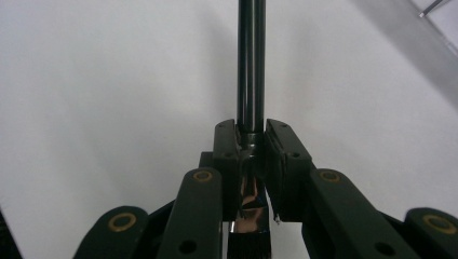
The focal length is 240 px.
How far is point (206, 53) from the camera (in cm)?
14.8
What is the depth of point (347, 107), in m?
0.14
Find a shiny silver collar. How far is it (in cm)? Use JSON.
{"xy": [251, 220], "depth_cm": 8.7}
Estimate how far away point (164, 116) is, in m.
0.14
